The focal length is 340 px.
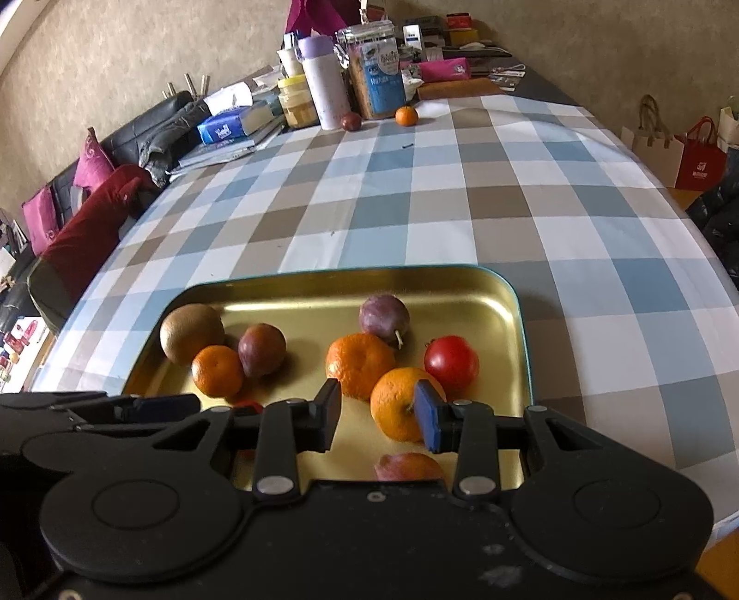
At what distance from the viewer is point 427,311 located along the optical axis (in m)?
0.255

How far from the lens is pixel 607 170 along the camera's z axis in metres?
0.347

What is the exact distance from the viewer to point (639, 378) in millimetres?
183

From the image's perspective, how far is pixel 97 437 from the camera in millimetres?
86

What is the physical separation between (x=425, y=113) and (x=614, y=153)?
1.083 ft

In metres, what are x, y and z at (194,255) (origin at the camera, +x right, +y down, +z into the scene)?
(-0.237, -0.060, 0.397)

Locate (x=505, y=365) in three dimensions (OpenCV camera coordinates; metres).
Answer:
(0.083, 0.041, 0.214)

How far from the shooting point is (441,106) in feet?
1.753

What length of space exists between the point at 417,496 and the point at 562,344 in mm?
204

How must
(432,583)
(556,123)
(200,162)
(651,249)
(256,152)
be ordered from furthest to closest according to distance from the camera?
(200,162) → (256,152) → (556,123) → (651,249) → (432,583)

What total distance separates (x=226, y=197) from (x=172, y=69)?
1.771 m

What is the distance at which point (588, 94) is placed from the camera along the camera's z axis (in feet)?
4.160

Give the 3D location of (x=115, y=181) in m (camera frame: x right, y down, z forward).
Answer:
(-0.612, -0.284, 0.592)

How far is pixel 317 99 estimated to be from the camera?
547 millimetres

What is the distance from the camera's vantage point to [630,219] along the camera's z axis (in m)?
0.284

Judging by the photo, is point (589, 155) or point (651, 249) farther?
point (589, 155)

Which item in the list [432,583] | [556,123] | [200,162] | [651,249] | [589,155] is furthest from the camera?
[200,162]

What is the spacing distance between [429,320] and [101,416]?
224 mm

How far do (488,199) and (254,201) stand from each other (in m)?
0.315

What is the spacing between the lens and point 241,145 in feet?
2.080

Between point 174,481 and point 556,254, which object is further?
point 556,254

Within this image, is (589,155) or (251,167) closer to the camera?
(589,155)

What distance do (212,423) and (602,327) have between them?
0.252 metres
